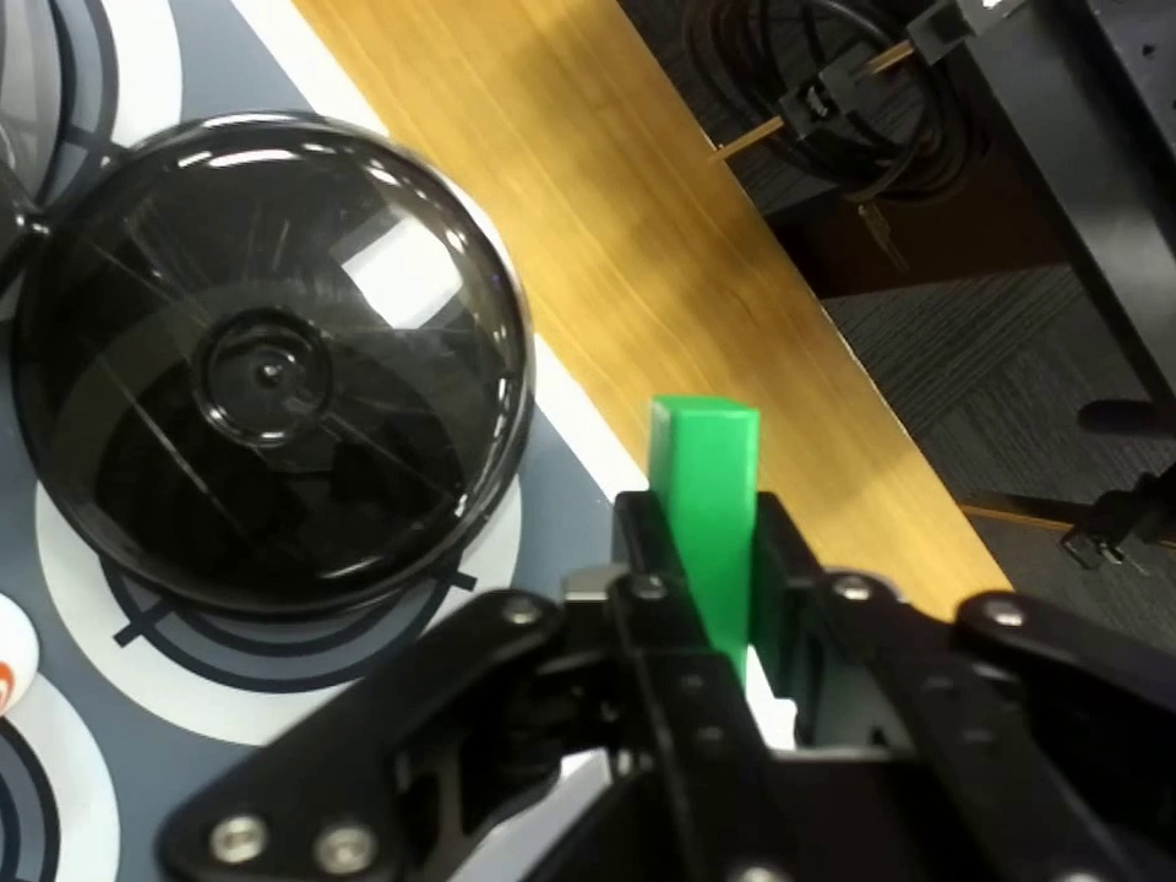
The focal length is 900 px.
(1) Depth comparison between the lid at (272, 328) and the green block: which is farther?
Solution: lid
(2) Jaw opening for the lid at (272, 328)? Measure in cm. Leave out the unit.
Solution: 11.8
